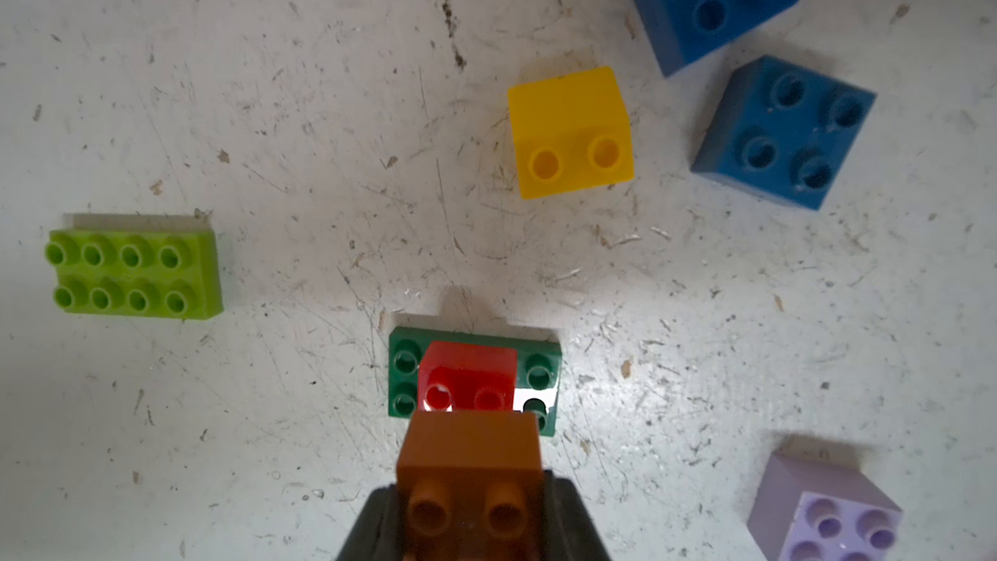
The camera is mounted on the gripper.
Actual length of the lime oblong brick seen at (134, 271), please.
about 66 mm
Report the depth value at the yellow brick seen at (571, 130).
about 120 mm
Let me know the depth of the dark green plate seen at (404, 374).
about 158 mm
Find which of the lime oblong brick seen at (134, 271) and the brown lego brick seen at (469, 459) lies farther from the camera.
the lime oblong brick
